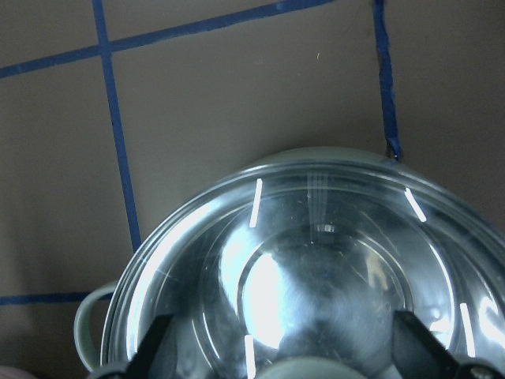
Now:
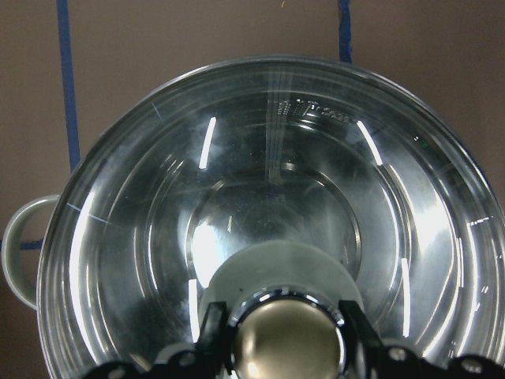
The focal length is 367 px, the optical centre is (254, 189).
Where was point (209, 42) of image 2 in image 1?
[247, 100]
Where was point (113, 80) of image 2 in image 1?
[160, 143]
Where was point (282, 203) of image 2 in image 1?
[327, 262]
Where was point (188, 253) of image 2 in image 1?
[239, 308]
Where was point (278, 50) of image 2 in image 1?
[317, 102]
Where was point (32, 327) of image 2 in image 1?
hidden
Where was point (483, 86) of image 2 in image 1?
out of view
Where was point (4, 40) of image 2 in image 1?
[63, 113]
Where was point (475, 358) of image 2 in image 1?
on the gripper
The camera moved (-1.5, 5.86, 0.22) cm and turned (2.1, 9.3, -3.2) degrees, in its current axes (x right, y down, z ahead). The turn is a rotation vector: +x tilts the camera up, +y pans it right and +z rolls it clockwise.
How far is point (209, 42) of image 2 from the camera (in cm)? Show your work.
Match in image 1: (247, 100)
Lens distortion: small
With the camera's turn undone = (247, 100) rotated by (-2.1, -9.3, 3.2) degrees = (192, 111)
Disparity in y = 111 - 42 = 69 px
Pixels from centre = 111 - 189 = -78 px
Depth = (focal length * move down - pixels from centre * move ahead) / disparity = (367 * 5.86 - (-78) * 0.22) / 69 = (2150.62 - (-17.16)) / 69 = 2167.78 / 69 = 31.4 cm
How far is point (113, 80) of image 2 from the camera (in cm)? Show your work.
Match in image 1: (160, 143)
Lens distortion: small
With the camera's turn undone = (160, 143) rotated by (-2.1, -9.3, 3.2) degrees = (96, 147)
Disparity in y = 147 - 80 = 67 px
Pixels from centre = 147 - 189 = -42 px
Depth = (focal length * move down - pixels from centre * move ahead) / disparity = (367 * 5.86 - (-42) * 0.22) / 67 = (2150.62 - (-9.24)) / 67 = 2159.86 / 67 = 32.2 cm
